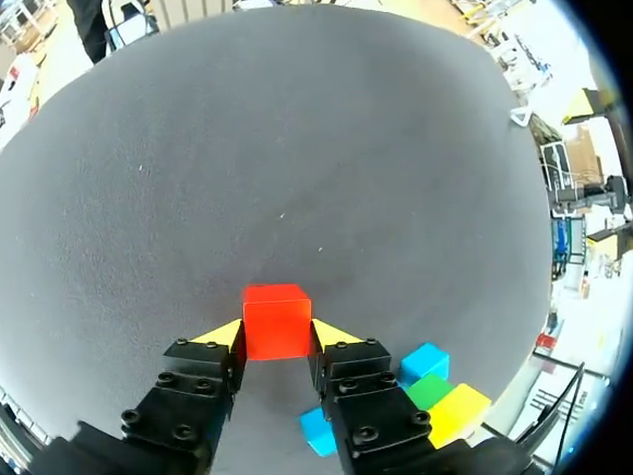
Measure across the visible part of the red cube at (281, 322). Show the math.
True size ≈ 2.9 cm
Endpoints: (243, 322), (310, 322)
Size in the image = 310 - 243 = 67 px
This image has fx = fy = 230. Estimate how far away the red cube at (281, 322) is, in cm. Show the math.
Depth = focal length · true size / size in the image = 230 · 2.9 / 67 = 10.0 cm
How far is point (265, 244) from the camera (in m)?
0.13
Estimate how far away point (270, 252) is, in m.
0.13
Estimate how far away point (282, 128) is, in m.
0.13
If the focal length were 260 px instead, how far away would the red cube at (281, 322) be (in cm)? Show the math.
Depth = focal length · true size / size in the image = 260 · 2.9 / 67 = 11.3 cm
